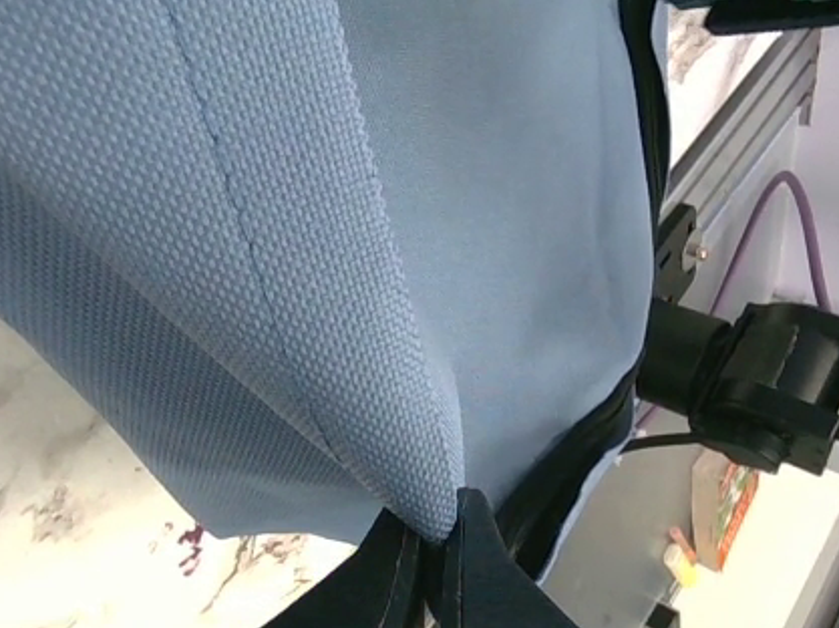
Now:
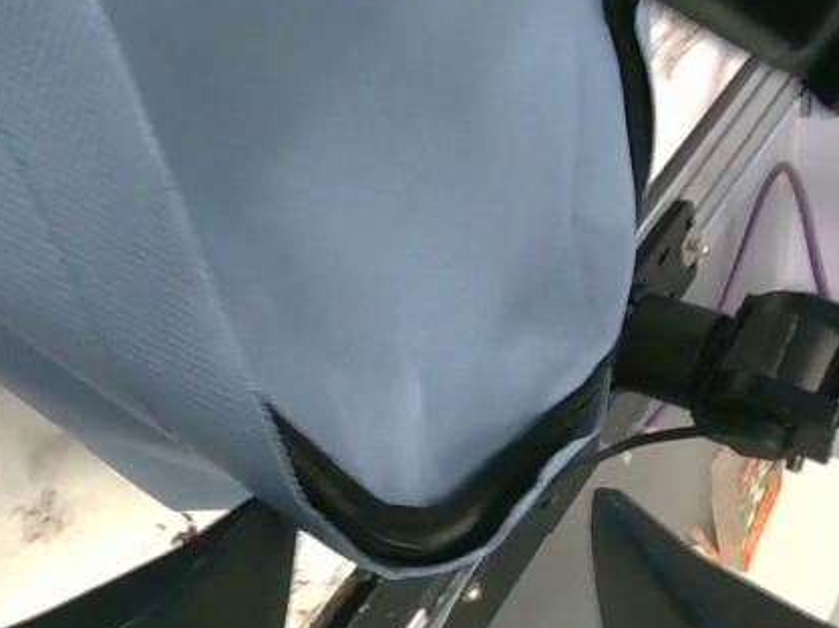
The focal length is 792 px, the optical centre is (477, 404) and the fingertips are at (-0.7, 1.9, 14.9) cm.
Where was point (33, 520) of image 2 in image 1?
[43, 519]
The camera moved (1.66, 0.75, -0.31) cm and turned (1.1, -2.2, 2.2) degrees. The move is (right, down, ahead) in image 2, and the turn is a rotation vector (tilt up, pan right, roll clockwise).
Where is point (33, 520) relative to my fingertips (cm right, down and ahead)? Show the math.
Same point in image 1: (43, 519)
Lens distortion: small
Without the rotation = (43, 519) rotated by (-1.1, 2.2, -2.2) degrees = (85, 548)
Disparity in x = 85 - 33 = 52 px
Pixels from centre = 85 - 477 = -392 px
Depth = (focal length × move right - pixels from centre × move ahead) / disparity = (792 × 1.66 - (-392) × (-0.31)) / 52 = (1314.72 - 121.52) / 52 = 1193.2 / 52 = 22.9 cm
Right of the camera ≈ -13.0 cm
Down from the camera ≈ 3.4 cm
From the fingertips = (right, down, depth) - fingertips = (-13.0, 3.4, 22.9) - (-0.7, 1.9, 14.9) = (-12.3, 1.5, 8.0) cm
Between the fingers? no
